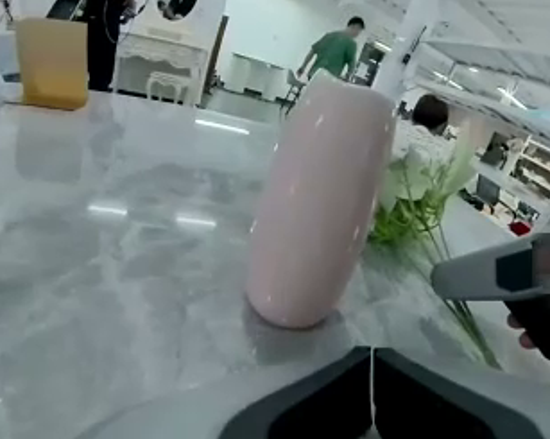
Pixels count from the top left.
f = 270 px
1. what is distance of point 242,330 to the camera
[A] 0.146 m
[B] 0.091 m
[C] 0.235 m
A
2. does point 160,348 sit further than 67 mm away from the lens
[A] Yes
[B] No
A
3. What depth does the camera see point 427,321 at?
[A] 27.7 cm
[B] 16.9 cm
B
